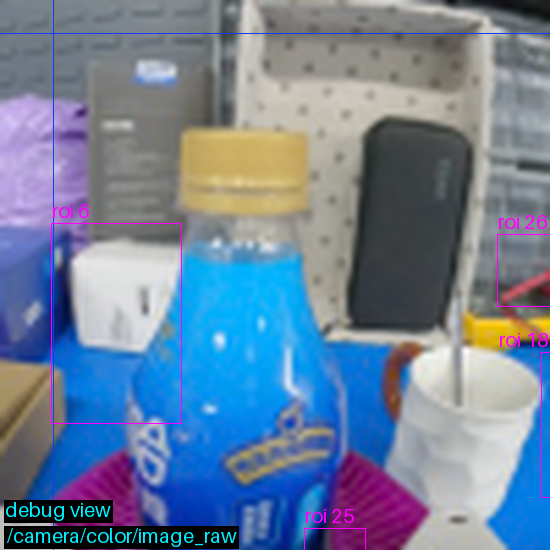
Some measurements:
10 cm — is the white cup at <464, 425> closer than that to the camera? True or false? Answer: False.
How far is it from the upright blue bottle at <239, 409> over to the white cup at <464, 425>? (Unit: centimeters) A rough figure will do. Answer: 17
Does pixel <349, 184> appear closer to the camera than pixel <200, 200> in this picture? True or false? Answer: False.
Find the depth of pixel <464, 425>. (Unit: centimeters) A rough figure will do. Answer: 22
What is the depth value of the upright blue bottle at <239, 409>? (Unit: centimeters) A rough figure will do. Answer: 9
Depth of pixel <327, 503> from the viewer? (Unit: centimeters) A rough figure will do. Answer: 11
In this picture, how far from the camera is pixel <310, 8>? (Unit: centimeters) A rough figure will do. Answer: 42
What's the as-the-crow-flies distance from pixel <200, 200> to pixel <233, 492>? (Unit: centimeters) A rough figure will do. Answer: 6
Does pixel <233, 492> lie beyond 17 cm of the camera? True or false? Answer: False.
